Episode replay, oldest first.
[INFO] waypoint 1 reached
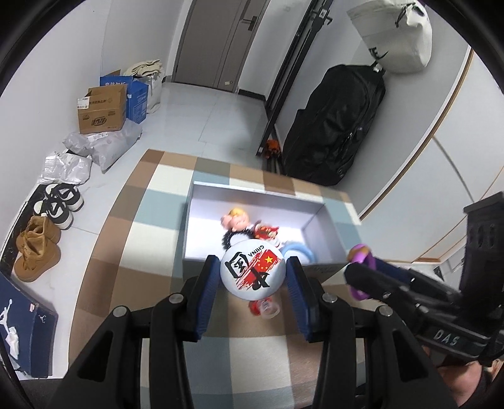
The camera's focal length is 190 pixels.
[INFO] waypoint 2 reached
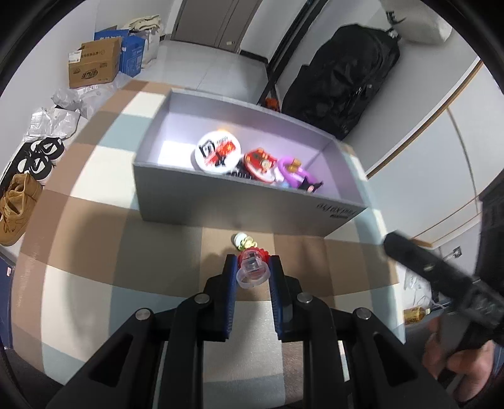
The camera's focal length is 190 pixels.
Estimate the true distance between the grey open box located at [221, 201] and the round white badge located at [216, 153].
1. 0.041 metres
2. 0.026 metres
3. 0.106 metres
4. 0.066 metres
4
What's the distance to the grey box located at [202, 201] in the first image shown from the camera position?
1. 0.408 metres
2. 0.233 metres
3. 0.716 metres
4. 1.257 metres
2
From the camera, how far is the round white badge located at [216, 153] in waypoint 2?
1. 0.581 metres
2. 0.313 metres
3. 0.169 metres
3
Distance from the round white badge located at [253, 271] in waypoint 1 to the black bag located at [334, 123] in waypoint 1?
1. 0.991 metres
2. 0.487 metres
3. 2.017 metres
2
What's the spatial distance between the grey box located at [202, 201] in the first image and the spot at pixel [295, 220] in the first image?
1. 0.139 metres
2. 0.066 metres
1
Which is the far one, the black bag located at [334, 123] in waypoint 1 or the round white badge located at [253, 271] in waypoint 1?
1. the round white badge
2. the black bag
2
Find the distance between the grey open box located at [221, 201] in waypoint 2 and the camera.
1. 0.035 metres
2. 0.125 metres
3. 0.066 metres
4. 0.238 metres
2
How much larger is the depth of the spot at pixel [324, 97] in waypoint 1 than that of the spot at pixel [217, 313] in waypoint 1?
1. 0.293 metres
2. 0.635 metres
1
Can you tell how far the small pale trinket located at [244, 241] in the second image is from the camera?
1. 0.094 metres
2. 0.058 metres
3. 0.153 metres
3
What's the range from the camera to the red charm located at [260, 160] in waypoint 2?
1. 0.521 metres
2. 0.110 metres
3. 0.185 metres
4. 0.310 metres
3
